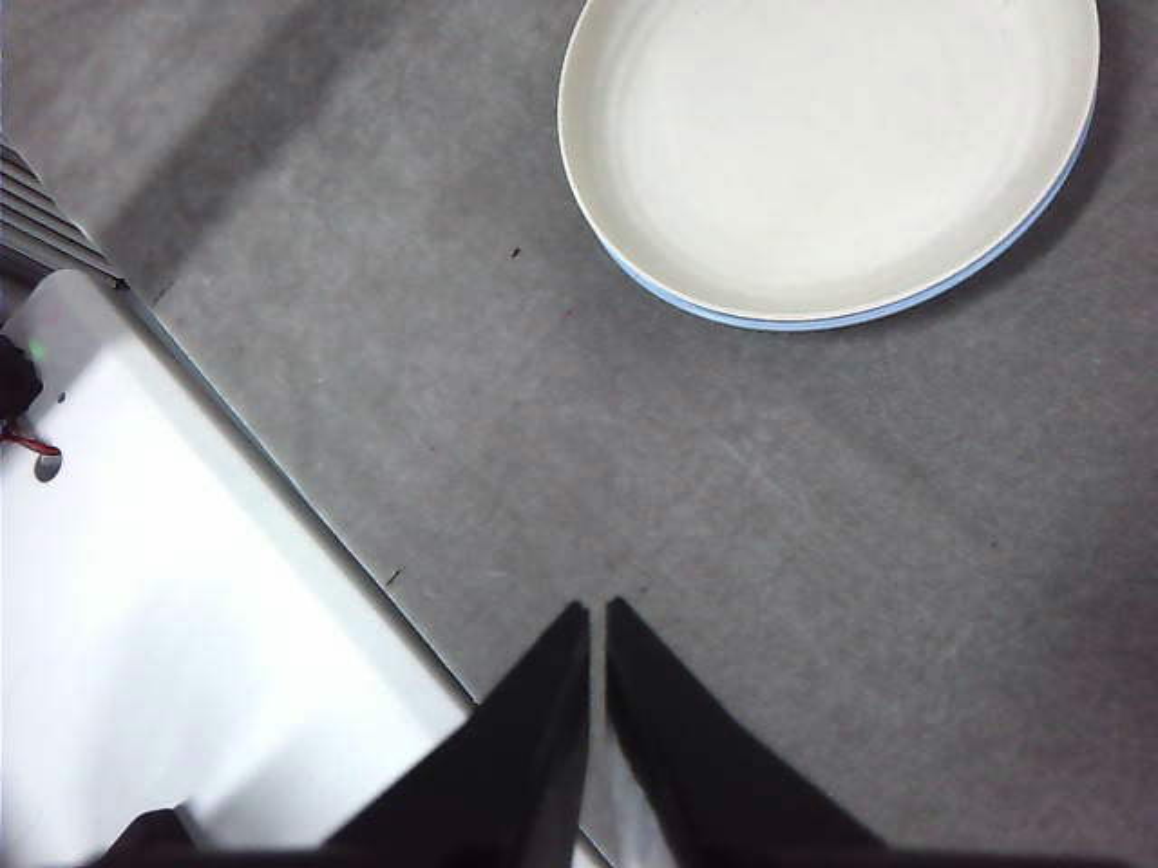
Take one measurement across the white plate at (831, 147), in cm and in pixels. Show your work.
True span ≈ 18.9 cm
Opposite edges: (563, 165), (1072, 165)
Apparent span = 1072 − 563 = 509 px
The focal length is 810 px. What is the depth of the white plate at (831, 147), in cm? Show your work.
Distance from the camera = focal length × true span / apparent span = 810 × 18.9 / 509 = 30.1 cm
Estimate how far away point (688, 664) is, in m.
0.31
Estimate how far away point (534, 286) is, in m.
0.37
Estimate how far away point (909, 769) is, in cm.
27.6
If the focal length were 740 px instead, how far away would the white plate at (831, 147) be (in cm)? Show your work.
Distance from the camera = focal length × true span / apparent span = 740 × 18.9 / 509 = 27.5 cm
